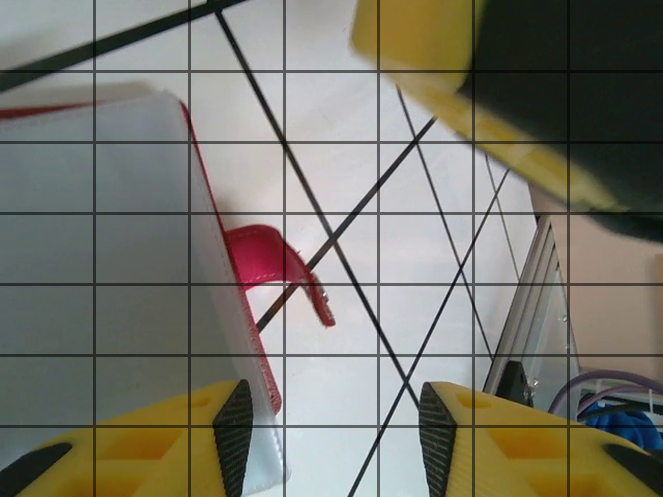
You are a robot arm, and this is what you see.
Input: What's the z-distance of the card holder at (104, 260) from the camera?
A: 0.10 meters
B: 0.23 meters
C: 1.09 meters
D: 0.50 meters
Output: A: 0.10 meters
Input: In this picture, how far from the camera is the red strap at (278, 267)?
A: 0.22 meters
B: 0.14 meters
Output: B: 0.14 meters
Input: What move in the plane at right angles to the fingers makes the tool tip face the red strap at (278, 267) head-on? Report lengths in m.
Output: 0.02 meters to the left / 0.01 meters up
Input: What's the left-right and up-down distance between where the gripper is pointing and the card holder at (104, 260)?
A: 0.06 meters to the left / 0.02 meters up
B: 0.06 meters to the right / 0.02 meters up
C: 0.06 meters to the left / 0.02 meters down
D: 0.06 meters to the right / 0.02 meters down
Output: A: 0.06 meters to the left / 0.02 meters up
